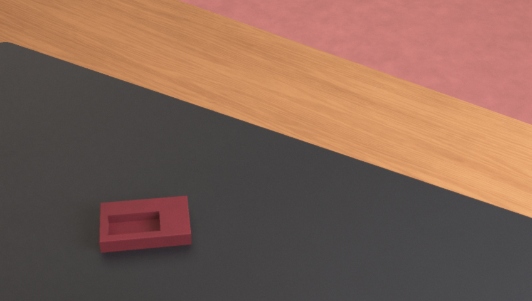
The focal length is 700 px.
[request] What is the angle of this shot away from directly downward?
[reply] around 49°
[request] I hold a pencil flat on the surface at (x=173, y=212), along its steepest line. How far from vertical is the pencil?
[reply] around 90°
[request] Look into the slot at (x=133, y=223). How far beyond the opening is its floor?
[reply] around 9 millimeters
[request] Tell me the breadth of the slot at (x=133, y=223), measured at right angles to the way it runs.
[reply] around 22 millimeters
